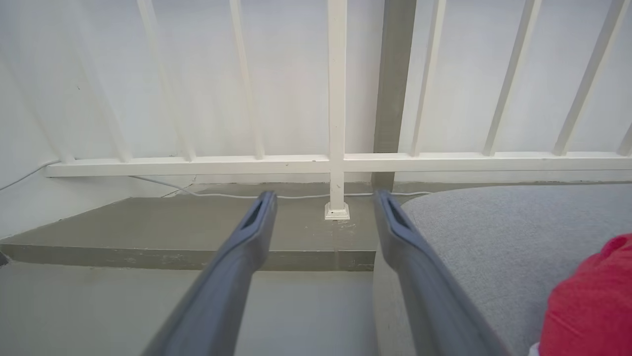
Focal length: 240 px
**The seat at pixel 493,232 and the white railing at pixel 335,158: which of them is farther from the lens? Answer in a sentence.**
As for the seat at pixel 493,232 and the white railing at pixel 335,158, the farther away is the white railing.

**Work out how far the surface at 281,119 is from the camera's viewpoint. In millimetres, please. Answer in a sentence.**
Relative to the camera, the surface at 281,119 sits at a depth of 847 mm.

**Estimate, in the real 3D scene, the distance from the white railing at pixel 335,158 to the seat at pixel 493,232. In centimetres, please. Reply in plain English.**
Straight-line distance, the white railing at pixel 335,158 to the seat at pixel 493,232: 41.1 cm.

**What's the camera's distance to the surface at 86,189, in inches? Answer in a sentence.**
The depth of the surface at 86,189 is 30.2 in.

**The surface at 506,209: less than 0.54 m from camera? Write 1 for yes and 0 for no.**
1

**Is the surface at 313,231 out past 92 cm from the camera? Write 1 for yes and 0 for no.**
0

